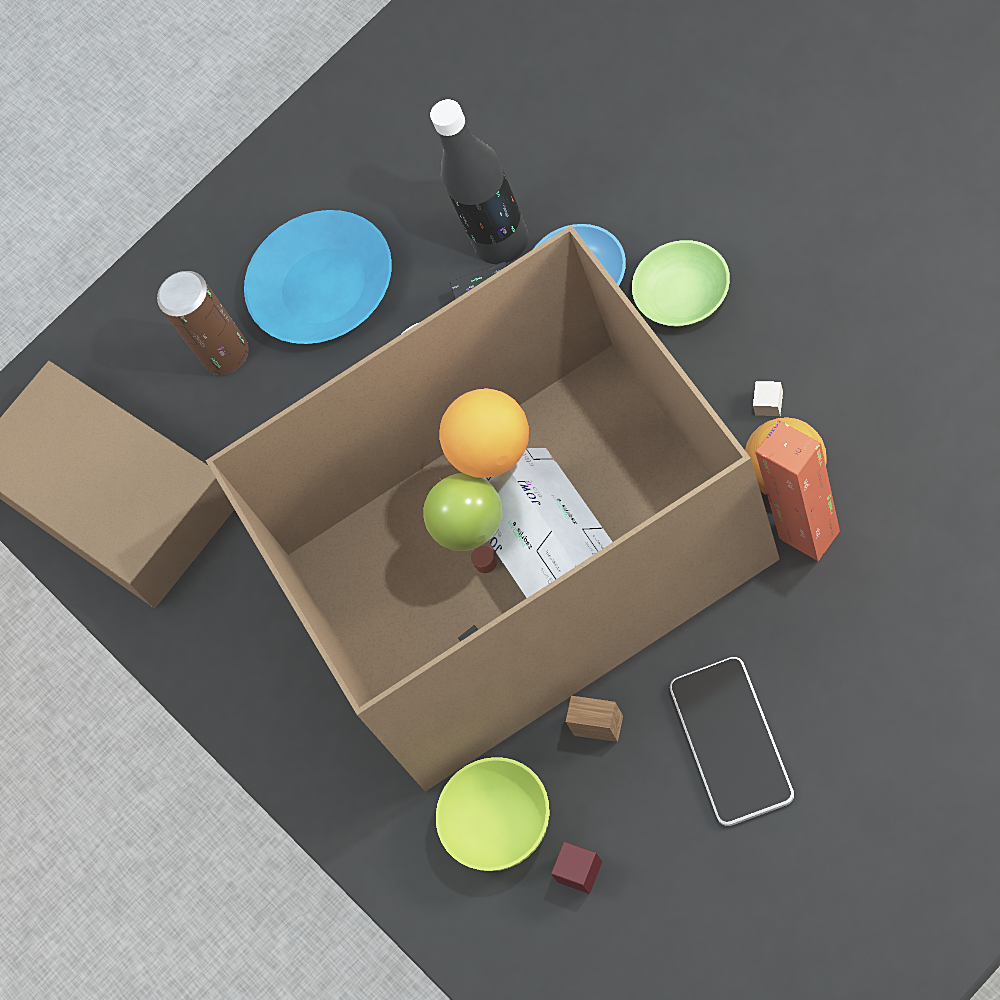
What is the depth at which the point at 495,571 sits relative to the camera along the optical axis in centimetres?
202.9

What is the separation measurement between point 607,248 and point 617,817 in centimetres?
60.2

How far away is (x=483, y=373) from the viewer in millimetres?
2022

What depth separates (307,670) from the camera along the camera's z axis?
6.674 ft

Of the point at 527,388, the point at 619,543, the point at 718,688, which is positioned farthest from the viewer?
the point at 527,388

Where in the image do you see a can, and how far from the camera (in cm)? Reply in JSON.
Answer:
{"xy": [202, 322], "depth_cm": 210.8}

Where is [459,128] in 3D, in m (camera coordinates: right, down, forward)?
(-0.039, -0.357, 1.997)

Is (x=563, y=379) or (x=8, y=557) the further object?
(x=8, y=557)

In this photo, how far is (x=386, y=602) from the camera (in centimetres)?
204.2

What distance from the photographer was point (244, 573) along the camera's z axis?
2.097 m

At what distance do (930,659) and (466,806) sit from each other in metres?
0.447

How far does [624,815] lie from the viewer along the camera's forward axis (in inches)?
74.71

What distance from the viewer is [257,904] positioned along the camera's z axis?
285.4 centimetres

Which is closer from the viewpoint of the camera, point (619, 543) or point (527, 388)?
point (619, 543)

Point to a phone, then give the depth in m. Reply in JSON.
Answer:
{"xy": [731, 741], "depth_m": 1.895}

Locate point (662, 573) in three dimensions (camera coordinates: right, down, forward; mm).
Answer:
(145, 66, 1858)

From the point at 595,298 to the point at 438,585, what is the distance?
1.048ft

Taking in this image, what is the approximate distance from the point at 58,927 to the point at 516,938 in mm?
1231

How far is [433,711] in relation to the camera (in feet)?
6.005
